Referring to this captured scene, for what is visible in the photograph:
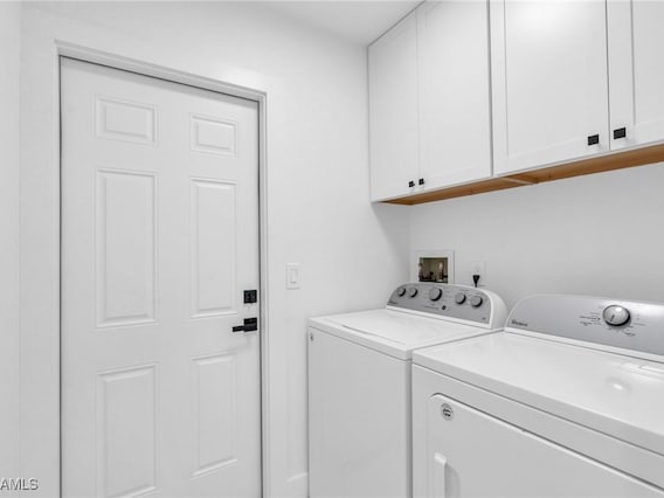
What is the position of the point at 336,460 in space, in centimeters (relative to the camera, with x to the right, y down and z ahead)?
(2, 92, 150)

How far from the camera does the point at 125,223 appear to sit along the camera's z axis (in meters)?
1.44

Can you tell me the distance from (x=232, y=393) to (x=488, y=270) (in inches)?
54.5

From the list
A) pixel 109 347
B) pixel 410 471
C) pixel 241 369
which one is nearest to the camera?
pixel 410 471

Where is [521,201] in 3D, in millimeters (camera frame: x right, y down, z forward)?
(870, -217, 1575)

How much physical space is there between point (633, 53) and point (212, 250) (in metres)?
1.67

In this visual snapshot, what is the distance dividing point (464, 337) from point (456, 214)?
0.78 metres

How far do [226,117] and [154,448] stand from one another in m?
1.53

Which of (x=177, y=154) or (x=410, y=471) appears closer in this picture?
(x=410, y=471)

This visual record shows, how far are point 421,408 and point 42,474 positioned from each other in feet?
4.52

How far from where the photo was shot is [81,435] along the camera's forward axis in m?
1.36

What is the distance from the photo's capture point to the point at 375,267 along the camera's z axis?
2019 mm

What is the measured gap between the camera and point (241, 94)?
5.47 ft

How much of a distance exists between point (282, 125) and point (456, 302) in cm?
121

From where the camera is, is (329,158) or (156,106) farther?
(329,158)

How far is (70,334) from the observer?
1.34 m

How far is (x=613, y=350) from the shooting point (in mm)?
1072

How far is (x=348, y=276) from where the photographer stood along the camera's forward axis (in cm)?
192

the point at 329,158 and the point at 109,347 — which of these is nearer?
the point at 109,347

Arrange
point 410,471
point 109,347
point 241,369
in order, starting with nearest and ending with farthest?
1. point 410,471
2. point 109,347
3. point 241,369

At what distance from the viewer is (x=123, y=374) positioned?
1433 millimetres

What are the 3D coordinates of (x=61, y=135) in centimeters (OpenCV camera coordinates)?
(-105, -44, 133)

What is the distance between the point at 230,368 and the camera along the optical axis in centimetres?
165
